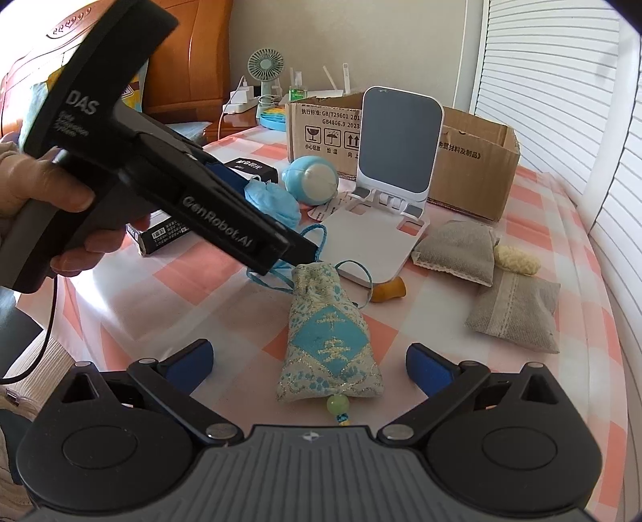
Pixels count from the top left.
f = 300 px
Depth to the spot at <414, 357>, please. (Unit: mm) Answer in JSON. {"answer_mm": 128}
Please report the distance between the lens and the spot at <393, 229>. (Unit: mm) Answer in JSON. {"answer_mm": 235}
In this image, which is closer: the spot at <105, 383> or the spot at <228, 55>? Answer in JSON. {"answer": "spot at <105, 383>"}
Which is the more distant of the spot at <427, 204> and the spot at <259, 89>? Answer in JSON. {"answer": "spot at <259, 89>"}
